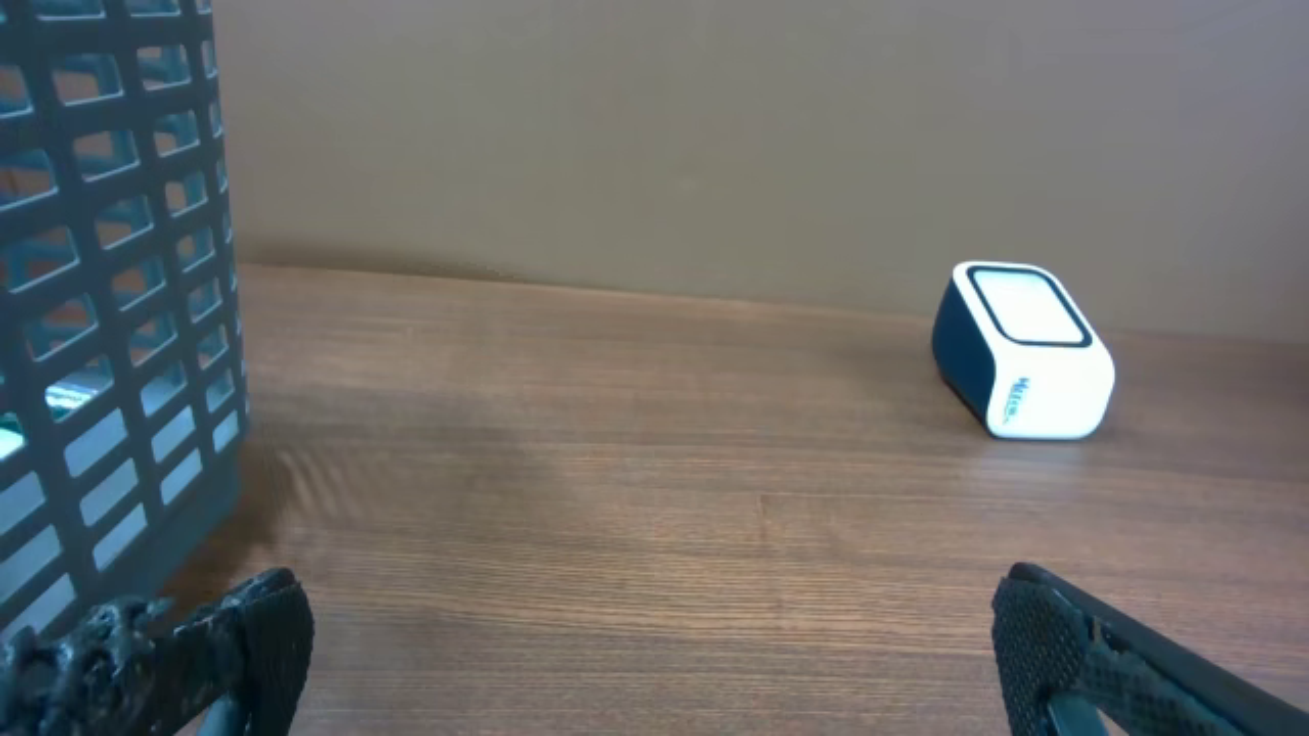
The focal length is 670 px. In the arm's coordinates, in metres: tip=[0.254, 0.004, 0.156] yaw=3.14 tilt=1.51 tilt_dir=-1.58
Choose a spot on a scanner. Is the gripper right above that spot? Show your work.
Scanner: at (1023, 352)
Going straight down, the gripper lands: below the picture
Error right in the picture ~ 0.258 m
Error up in the picture ~ 0.326 m
Picture right, in the arm's axes = (cos(yaw), sin(yaw)) = (cos(3.14), sin(3.14)) = (-1.000, 0.002)
Picture up, in the arm's axes = (-sin(yaw), cos(yaw)) = (-0.002, -1.000)
Move = error right * picture right + error up * picture up = 0.258 * (-1.000, 0.002) + 0.326 * (-0.002, -1.000) = (-0.259, -0.325) m
Goal = tip + move = (0.254, 0.004) + (-0.259, -0.325) = (-0.005, -0.321) m
Length of the move = sqrt((-0.259)**2 + (-0.325)**2) = 0.416 m
Lined up (within 0.02 m)? 0.416 >= 0.02, so no
